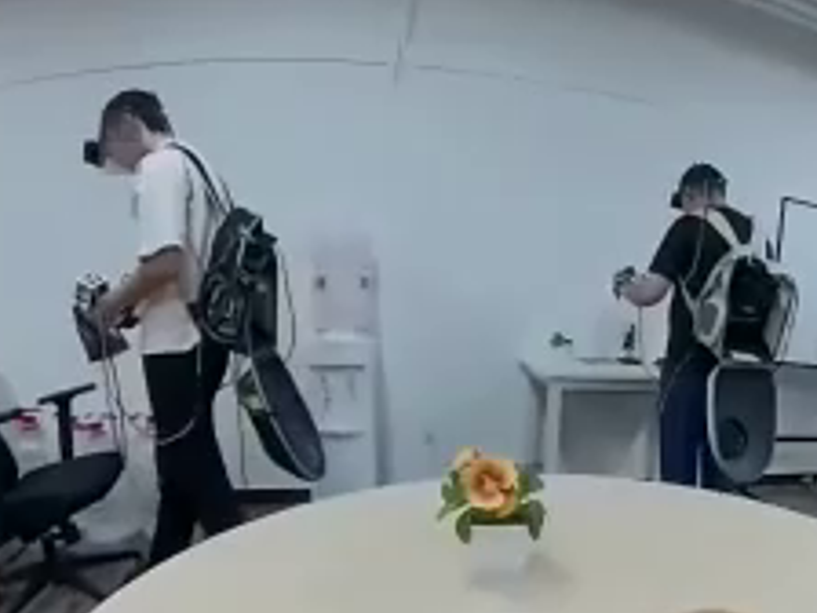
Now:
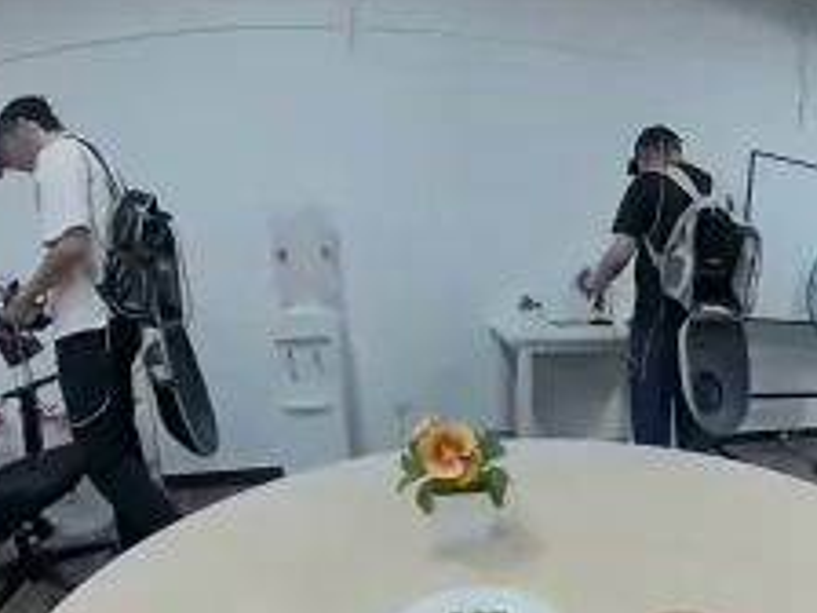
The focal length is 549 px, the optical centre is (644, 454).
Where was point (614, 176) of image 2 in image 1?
[657, 214]
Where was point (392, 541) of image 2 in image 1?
[428, 568]
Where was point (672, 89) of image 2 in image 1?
[706, 132]
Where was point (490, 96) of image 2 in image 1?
[529, 137]
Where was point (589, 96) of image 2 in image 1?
[624, 139]
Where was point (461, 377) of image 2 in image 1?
[490, 410]
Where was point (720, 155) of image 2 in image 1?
[756, 199]
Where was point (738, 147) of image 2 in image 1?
[770, 193]
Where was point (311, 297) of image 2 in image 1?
[348, 325]
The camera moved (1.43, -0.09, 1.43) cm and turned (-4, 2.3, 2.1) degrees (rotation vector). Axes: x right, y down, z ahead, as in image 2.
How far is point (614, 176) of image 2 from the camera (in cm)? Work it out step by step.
Same point in image 1: (657, 214)
Lens distortion: too large to triangulate
Depth by eye ≈ 272.5 cm
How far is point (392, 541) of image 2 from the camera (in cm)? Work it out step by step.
Same point in image 1: (428, 568)
Lens distortion: too large to triangulate
Depth by eye ≈ 58.1 cm
